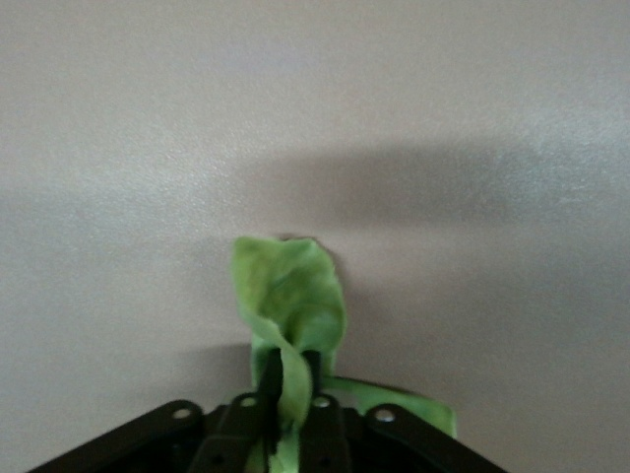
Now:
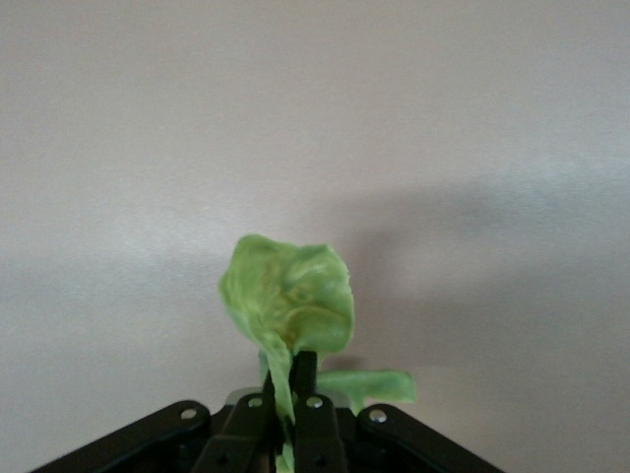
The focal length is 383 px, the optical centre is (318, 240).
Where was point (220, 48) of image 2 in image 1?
out of view
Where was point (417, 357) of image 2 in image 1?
[553, 314]
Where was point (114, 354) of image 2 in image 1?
[111, 286]
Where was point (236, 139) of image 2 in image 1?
out of view
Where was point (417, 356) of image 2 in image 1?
[554, 313]
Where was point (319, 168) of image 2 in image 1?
[442, 18]
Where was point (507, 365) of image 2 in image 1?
out of view
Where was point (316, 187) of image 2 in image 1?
[434, 50]
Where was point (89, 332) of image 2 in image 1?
[73, 252]
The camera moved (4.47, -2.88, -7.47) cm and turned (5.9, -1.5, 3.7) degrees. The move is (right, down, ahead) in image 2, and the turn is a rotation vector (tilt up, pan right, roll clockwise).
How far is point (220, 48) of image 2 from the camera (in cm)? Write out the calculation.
Same point in image 1: out of view, so can't triangulate
Depth by eye ≈ 22.3 cm
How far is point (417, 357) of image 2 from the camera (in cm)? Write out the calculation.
Same point in image 1: (553, 314)
Lens distortion: small
With the camera's turn undone = (553, 314) rotated by (-5.9, 1.5, -3.7) degrees = (579, 341)
Shift in x = 579 - 417 = 162 px
Pixels from centre = 579 - 318 = 261 px
Depth = (focal length · move right - pixels from centre · move ahead) / shift = (383 · 4.47 - 261 · (-7.47)) / 162 = (1712.01 - (-1949.67)) / 162 = 3661.68 / 162 = 22.6 cm
